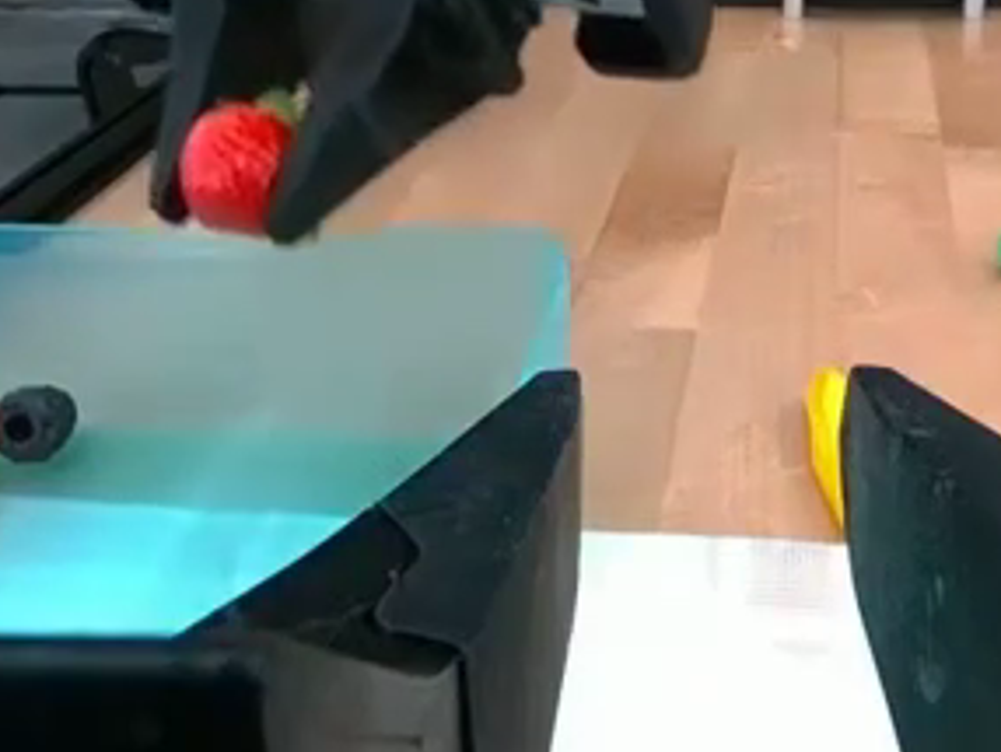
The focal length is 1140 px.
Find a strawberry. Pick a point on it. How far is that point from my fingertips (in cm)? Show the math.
Where the fingertips would meet: at (721, 423), depth ≈ 11.0 cm
Strawberry: at (229, 166), depth ≈ 26.4 cm
Forward = object depth − fingertip depth = 26.4 − 11.0 = 15.4 cm
Right of the fingertips ≈ -10.0 cm
Down from the fingertips ≈ -3.3 cm
Total distance = √(forward² + right² + down²) = √(15.4² + (-10.0)² + (-3.3)²) = 18.7 cm
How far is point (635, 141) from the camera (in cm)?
54.8
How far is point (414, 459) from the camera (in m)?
0.340
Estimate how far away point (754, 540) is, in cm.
29.9
